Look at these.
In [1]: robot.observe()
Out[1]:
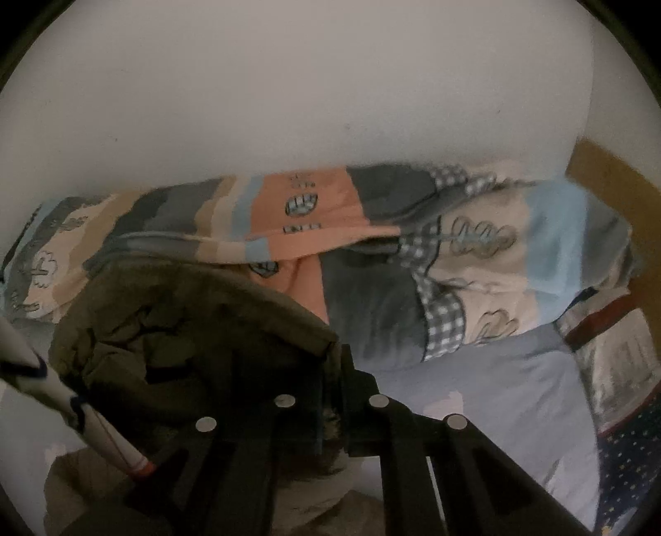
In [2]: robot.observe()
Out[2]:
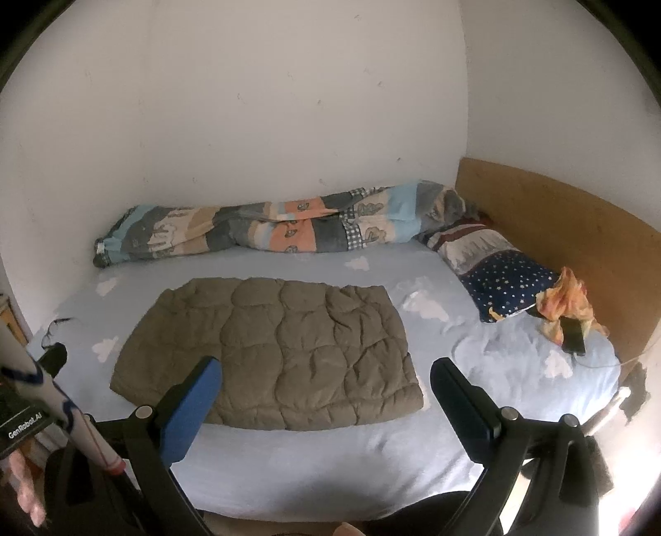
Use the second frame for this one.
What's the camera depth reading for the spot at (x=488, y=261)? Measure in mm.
The spot at (x=488, y=261) sits about 759 millimetres away.
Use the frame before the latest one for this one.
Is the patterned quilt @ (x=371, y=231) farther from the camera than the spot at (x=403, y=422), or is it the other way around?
It's the patterned quilt @ (x=371, y=231).
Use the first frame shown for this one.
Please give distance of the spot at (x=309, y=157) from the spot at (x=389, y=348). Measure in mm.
About 568 millimetres.
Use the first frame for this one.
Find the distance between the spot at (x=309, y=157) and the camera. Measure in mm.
The depth is 642 millimetres.
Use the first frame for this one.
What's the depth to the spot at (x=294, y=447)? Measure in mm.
Roughly 64 millimetres.
